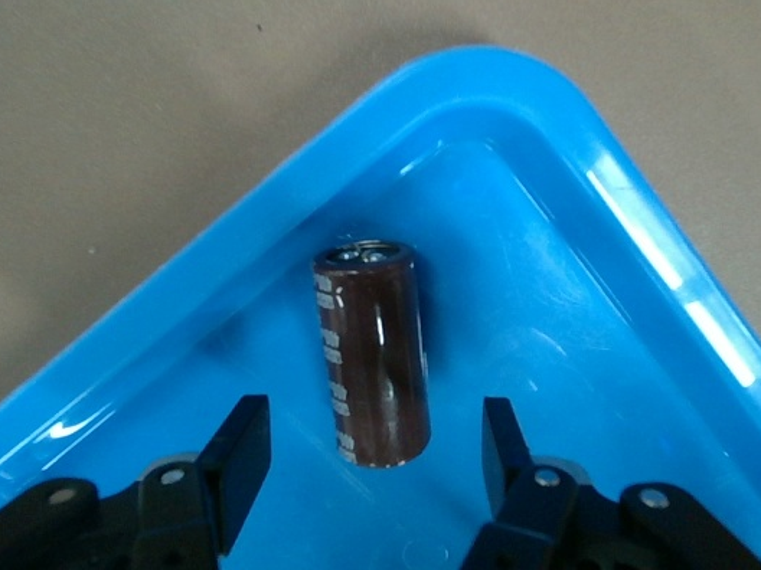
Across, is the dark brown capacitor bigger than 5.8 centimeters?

No

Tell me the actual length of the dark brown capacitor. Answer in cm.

6.5 centimeters

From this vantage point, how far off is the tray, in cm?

13.2 centimeters

